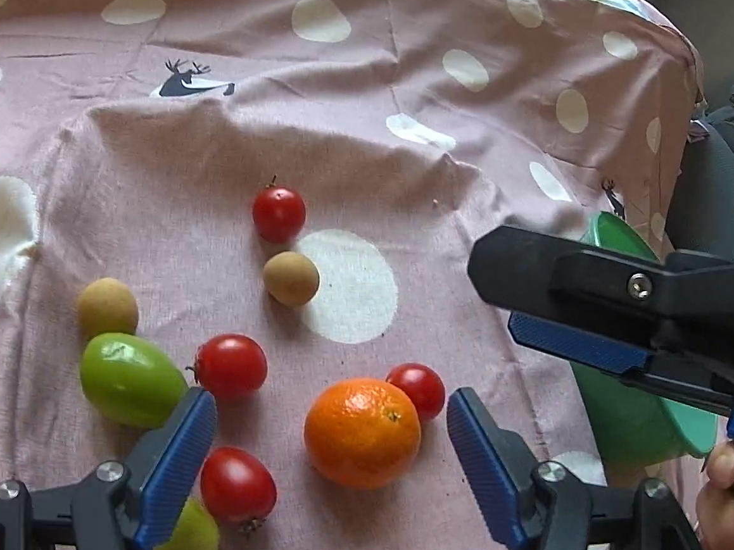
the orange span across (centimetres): 4.5
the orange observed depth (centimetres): 13.0
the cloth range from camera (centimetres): 23.9
